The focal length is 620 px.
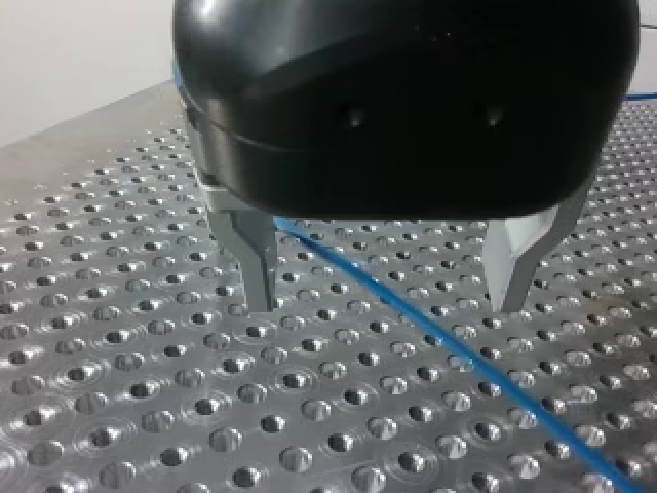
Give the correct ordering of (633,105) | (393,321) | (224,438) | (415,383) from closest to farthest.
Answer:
(224,438), (415,383), (393,321), (633,105)

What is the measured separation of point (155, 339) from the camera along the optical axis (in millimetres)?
205

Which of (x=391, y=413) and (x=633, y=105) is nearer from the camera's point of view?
(x=391, y=413)

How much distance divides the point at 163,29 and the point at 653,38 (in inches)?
35.37

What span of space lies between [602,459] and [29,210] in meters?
0.24

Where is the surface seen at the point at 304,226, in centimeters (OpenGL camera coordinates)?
(-1.1, 0.9, -29.2)

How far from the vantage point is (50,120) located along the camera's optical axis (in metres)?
1.43

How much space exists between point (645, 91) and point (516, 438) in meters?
1.06

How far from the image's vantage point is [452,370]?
20.6 cm

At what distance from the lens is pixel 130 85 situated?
4.399 feet

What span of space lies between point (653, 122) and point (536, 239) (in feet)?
1.57

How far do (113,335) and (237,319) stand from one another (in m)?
0.04

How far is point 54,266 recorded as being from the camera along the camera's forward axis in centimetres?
23.7

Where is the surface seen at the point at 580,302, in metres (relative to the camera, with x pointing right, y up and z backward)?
(0.104, -0.023, -0.255)

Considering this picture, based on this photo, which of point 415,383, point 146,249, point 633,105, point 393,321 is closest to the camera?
point 415,383

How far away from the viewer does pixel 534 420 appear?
18.9cm

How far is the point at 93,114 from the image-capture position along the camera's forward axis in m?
0.41

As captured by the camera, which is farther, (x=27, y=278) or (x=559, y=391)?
(x=27, y=278)

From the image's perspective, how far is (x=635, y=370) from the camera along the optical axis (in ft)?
0.72

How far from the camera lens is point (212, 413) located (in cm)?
17.7

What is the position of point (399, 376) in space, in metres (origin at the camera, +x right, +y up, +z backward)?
(0.023, -0.042, -0.201)

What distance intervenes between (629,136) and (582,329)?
0.32 meters

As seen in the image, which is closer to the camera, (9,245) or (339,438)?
(339,438)
